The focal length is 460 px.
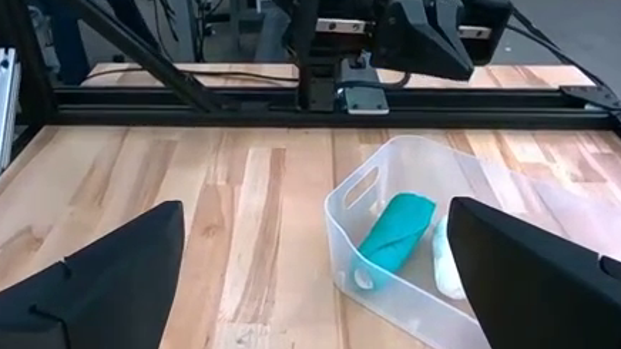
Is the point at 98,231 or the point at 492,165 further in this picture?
the point at 492,165

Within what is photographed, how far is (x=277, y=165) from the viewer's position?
20.46 inches

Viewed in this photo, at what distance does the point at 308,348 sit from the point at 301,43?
0.763 feet

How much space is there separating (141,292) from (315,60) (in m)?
0.316

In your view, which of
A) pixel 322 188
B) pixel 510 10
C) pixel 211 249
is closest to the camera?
pixel 510 10

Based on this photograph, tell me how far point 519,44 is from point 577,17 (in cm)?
76.9

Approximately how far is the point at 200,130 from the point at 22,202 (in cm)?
21.2

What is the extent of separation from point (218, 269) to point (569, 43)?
3.210 meters

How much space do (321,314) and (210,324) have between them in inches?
3.40

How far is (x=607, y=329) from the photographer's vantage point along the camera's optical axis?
6.7cm

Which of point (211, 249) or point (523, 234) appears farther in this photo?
point (211, 249)

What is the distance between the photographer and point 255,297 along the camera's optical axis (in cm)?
38.1

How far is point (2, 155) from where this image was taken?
503 mm

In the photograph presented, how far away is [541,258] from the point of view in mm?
79

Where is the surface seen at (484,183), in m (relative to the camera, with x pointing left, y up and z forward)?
(-0.183, -0.008, 0.500)

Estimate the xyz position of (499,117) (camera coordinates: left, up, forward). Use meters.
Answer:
(-0.232, 0.071, 0.579)

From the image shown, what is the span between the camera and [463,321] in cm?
32.1

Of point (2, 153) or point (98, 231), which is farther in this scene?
point (2, 153)

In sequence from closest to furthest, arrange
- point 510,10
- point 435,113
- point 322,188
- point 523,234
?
point 523,234, point 510,10, point 322,188, point 435,113

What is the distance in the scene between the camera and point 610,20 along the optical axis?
3.292m

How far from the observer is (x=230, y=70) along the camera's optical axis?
0.698 meters

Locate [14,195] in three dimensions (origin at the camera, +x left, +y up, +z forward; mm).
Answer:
(311, -23, 469)

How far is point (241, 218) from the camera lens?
1.486 feet
